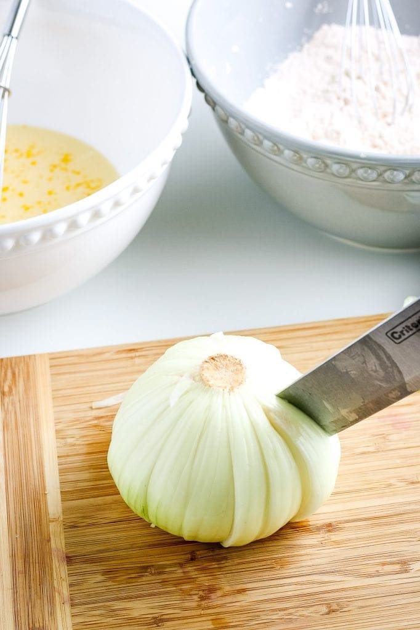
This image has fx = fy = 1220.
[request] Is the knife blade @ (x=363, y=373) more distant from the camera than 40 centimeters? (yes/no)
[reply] Yes.
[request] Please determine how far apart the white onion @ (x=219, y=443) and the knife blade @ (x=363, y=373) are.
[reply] Roughly 6.8 centimeters in a straight line.
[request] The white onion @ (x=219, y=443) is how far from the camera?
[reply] It's 52.6 centimeters away.
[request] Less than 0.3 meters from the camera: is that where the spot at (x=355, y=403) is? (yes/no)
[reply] No.
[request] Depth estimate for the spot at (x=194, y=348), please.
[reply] It's roughly 56.4 centimeters from the lens.
